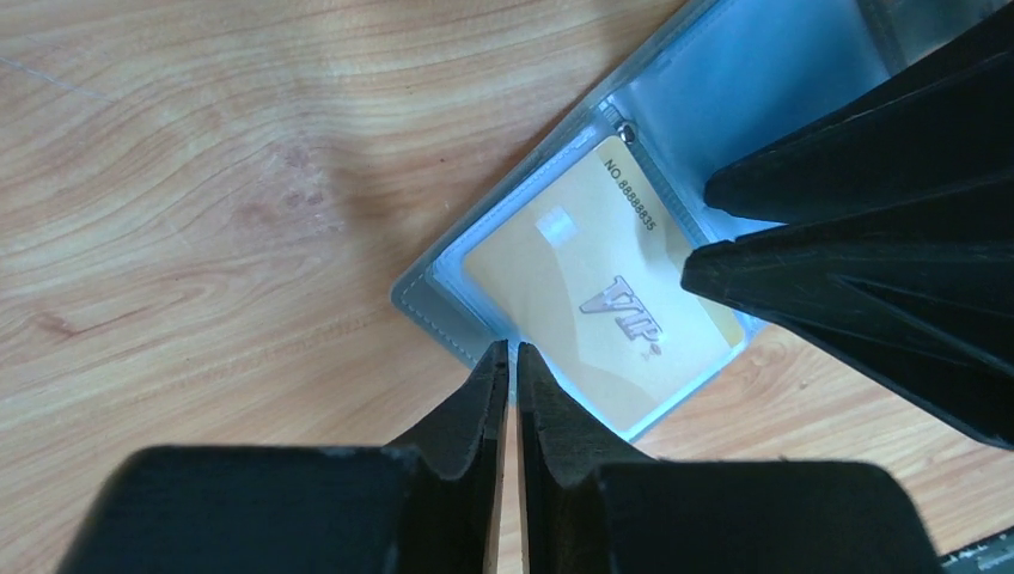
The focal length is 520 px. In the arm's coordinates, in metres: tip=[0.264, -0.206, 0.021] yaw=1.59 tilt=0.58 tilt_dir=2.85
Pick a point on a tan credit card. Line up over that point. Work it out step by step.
Tan credit card: at (575, 268)
Spot straight below the gripper: (505, 338)
Gap right in the picture ≈ 0.020 m
Gap up in the picture ≈ 0.023 m
Picture right, in the arm's axes = (cos(yaw), sin(yaw)) = (cos(1.59), sin(1.59)) = (-0.019, 1.000)
Picture up, in the arm's axes = (-sin(yaw), cos(yaw)) = (-1.000, -0.019)
Move = gap right × picture right + gap up × picture up = 0.020 × (-0.019, 1.000) + 0.023 × (-1.000, -0.019) = (-0.023, 0.020) m
Target = tip + move = (0.264, -0.206) + (-0.023, 0.020) = (0.241, -0.186) m
Length of the move = √((-0.023)² + 0.020²) = 0.030 m
Lined up before the move (within 0.02 m)? 0.030 ≥ 0.02, so no
